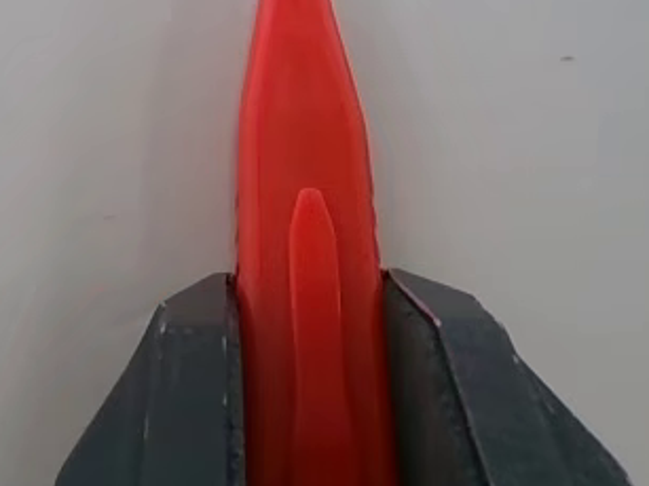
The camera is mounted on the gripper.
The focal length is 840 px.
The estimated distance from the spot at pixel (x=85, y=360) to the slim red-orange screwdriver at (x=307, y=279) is 1.2 inches.
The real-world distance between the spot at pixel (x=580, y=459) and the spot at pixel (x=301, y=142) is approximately 2.1 inches.
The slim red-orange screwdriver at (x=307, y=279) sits 3.6 inches from the camera.
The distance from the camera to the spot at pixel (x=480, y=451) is 2.6 inches.
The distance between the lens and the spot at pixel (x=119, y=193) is 4.6 inches.
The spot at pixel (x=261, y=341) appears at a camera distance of 3.5 inches.
